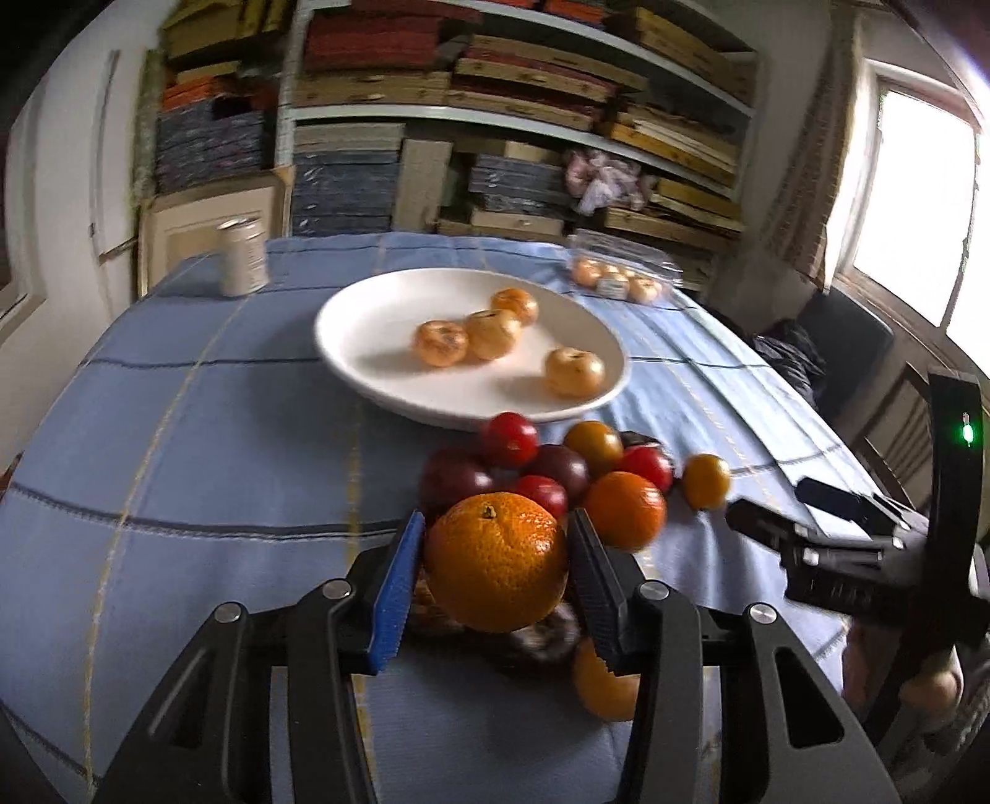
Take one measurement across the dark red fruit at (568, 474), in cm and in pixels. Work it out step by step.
Real size: about 3.2 cm
Edges: (537, 454), (587, 487)
Size in pixels = sqrt((587 - 537)^2 + (487 - 454)^2) = 60 px
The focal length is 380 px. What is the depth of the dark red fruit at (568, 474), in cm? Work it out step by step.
Distance = focal length * real size / size in pixels = 380 * 3.2 / 60 = 20.3 cm
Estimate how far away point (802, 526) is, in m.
0.125
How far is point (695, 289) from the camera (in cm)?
153.2
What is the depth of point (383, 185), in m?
1.120
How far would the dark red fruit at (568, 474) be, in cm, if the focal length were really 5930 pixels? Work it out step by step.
Distance = focal length * real size / size in pixels = 5930 * 3.2 / 60 = 316.3 cm
